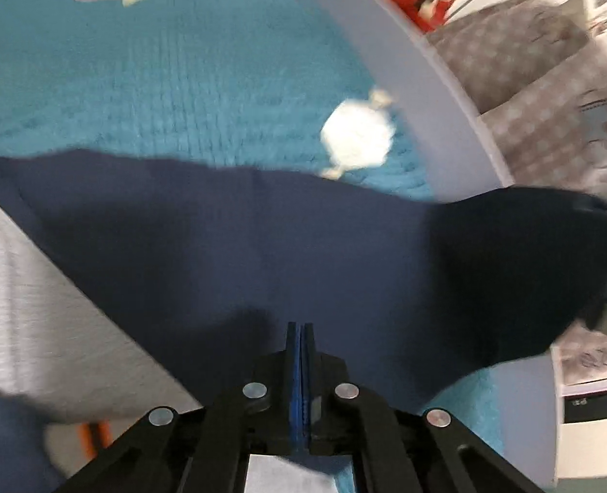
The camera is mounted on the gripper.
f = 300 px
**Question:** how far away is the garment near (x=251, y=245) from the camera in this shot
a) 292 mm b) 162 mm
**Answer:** b) 162 mm

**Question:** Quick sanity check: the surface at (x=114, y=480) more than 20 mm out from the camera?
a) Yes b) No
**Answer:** a) Yes

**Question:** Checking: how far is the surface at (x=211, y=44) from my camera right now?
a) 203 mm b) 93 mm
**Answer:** a) 203 mm

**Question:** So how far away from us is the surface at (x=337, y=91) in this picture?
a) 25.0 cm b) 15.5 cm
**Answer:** a) 25.0 cm

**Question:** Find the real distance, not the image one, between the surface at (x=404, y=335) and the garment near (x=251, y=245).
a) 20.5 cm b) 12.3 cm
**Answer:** b) 12.3 cm

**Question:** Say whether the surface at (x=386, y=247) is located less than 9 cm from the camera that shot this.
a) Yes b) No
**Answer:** b) No

